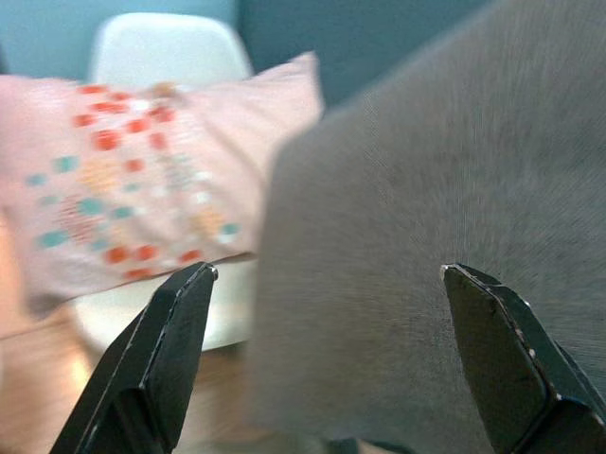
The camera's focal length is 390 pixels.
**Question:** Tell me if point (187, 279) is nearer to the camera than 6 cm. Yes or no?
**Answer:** No

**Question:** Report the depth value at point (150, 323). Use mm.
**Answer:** Approximately 78 mm.

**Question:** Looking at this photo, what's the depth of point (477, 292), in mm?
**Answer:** I'd say 92 mm.

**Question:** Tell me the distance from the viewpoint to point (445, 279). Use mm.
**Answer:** Estimated at 115 mm.

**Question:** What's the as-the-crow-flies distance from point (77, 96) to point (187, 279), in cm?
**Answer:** Best guess: 60.4 cm.

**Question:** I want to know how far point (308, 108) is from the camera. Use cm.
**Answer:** The depth is 70.7 cm.

